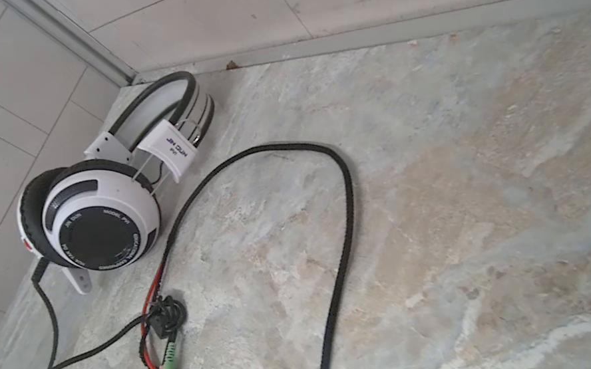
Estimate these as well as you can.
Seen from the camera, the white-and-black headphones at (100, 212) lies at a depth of 37.6 centimetres.
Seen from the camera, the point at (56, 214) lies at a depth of 38.3 centimetres.
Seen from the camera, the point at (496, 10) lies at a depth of 30.8 centimetres.
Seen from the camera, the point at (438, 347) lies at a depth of 22.3 centimetres.
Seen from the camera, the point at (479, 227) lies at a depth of 23.9 centimetres.
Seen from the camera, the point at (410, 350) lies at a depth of 23.1 centimetres.
